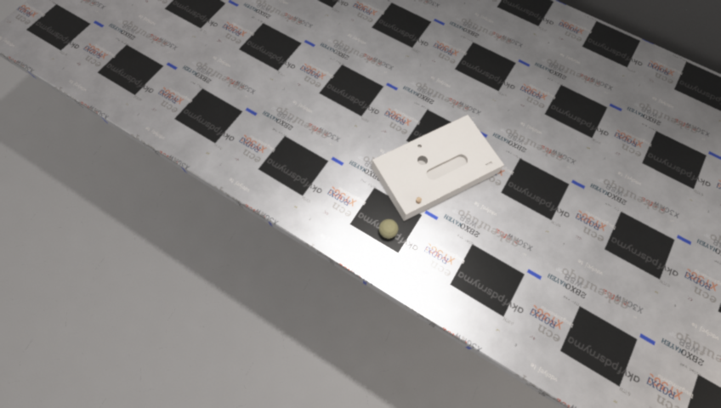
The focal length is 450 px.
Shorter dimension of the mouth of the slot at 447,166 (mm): 22
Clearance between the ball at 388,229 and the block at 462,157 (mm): 18
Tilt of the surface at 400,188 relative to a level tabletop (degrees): 0
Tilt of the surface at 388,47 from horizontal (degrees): 0
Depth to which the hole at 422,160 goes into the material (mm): 19
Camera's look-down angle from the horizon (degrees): 68
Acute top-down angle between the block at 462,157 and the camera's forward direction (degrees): 59
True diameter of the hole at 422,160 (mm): 18
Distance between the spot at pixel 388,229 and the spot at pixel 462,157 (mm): 192
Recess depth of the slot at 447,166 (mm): 9
